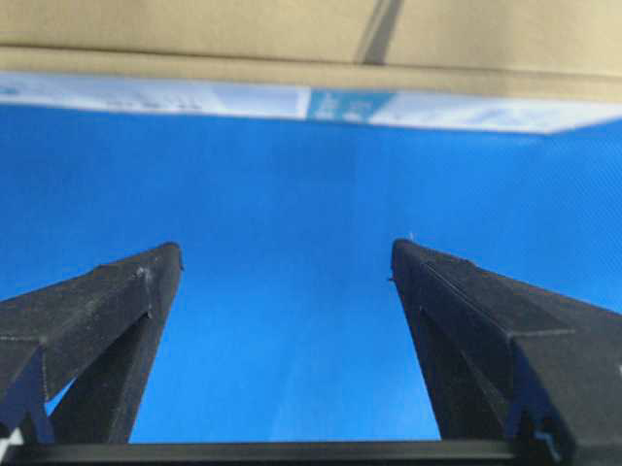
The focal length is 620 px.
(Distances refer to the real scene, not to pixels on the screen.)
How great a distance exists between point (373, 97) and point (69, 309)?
99mm

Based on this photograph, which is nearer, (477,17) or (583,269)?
(477,17)

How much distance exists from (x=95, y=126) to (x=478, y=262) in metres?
0.15

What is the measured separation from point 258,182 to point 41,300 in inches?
5.11

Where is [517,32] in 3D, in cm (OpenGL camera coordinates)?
(5.2, 4.7, -14.8)

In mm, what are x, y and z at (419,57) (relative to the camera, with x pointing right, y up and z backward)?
(29, 42, -150)

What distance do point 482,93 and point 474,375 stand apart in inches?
2.78

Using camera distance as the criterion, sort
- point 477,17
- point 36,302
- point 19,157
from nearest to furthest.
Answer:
point 36,302 → point 477,17 → point 19,157

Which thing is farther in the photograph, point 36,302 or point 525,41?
point 525,41

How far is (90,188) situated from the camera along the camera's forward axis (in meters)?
0.23

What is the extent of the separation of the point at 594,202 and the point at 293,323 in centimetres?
11.8

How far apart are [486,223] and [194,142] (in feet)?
0.36

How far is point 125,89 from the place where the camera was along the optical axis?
176 mm

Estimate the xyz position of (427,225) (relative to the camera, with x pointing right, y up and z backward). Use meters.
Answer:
(0.047, 0.001, -0.226)

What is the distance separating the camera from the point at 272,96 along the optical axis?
0.17 metres

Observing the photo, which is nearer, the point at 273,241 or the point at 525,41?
the point at 525,41

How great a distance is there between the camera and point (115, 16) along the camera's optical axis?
0.15m

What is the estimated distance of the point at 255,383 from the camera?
22.8 centimetres

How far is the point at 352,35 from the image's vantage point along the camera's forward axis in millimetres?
148

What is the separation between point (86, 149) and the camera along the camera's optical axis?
0.733 feet

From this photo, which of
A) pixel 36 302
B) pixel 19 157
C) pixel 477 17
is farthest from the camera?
pixel 19 157

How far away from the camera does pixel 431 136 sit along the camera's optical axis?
223 millimetres

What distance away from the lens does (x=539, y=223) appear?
22.6cm
